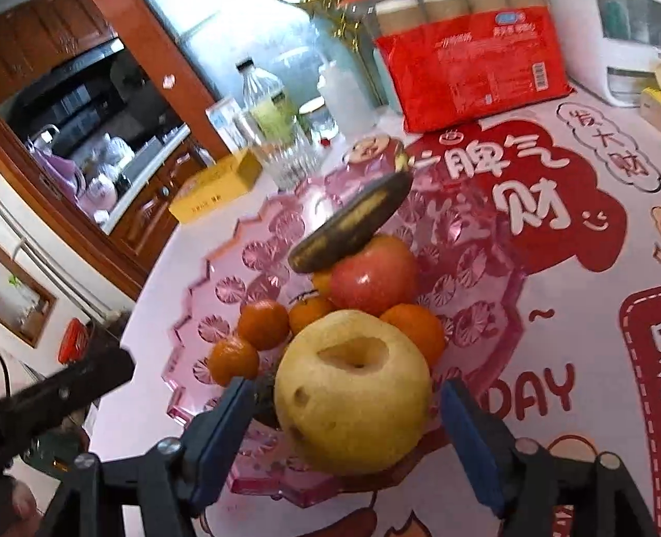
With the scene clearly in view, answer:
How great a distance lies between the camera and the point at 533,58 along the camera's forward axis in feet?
0.992

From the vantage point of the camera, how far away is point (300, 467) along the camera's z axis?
0.142 meters

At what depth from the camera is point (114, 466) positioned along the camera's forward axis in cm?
5.9

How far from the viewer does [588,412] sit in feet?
0.435

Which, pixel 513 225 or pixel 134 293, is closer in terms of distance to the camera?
pixel 513 225

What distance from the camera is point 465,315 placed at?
0.180 metres

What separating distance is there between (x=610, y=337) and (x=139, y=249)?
1.517 meters

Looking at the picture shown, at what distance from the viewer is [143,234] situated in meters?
1.272

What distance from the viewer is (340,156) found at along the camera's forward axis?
465mm

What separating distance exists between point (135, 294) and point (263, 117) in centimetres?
102.7

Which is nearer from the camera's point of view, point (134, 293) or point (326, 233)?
point (326, 233)

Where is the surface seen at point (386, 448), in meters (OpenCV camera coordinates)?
(0.020, 0.065, 0.100)

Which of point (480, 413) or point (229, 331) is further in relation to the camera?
point (229, 331)

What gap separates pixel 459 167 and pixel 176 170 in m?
1.600

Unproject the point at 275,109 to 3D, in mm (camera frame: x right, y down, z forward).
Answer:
(-94, -269, 481)

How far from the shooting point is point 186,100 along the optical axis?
0.558 meters

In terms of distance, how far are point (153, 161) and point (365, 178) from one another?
1.563m

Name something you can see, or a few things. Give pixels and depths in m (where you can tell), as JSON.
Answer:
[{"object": "big yellow pear", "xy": [354, 397], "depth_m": 0.102}, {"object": "pink glass fruit tray", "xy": [221, 273]}]
